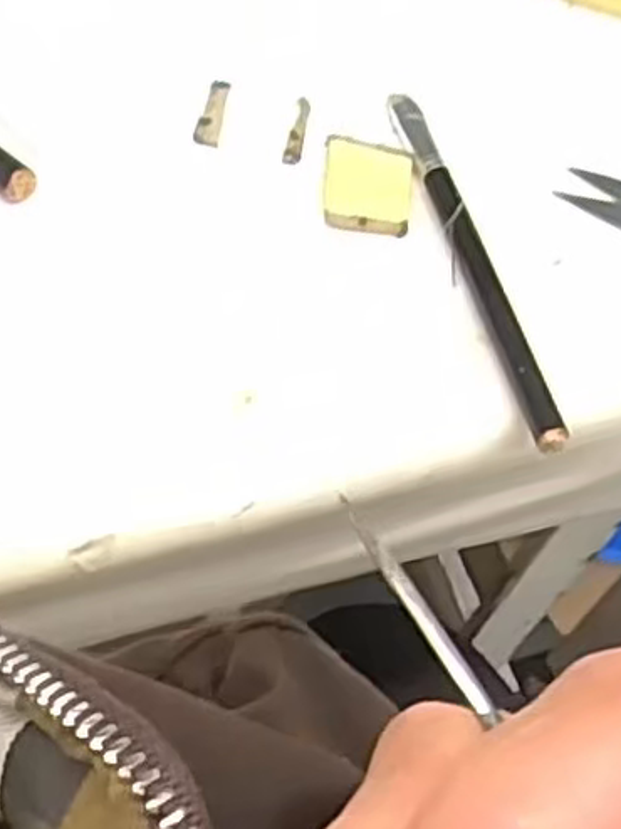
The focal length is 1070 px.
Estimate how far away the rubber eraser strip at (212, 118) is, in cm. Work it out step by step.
Opposite edges: (219, 80), (204, 146)
True span parallel to the image plane ≈ 2.4 cm
Apparent span = √((219 − 204)² + (146 − 80)²) = 68 px
Depth = focal length × true span ÷ apparent span = 1070 × 2.4 ÷ 68 = 37.8 cm
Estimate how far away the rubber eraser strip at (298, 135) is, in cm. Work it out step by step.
Opposite edges: (306, 98), (289, 165)
True span parallel to the image plane ≈ 2.5 cm
Apparent span = √((306 − 289)² + (165 − 98)²) = 69 px
Depth = focal length × true span ÷ apparent span = 1070 × 2.5 ÷ 69 = 38.8 cm
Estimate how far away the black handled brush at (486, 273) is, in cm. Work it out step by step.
Opposite edges: (397, 94), (556, 448)
True span parallel to the image plane ≈ 12.8 cm
Apparent span = √((556 − 397)² + (448 − 94)²) = 388 px
Depth = focal length × true span ÷ apparent span = 1070 × 12.8 ÷ 388 = 35.3 cm
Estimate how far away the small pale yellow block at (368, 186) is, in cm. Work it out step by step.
Opposite edges: (368, 142), (368, 233)
True span parallel to the image plane ≈ 3.2 cm
Apparent span = 233 − 142 = 91 px
Depth = focal length × true span ÷ apparent span = 1070 × 3.2 ÷ 91 = 37.6 cm
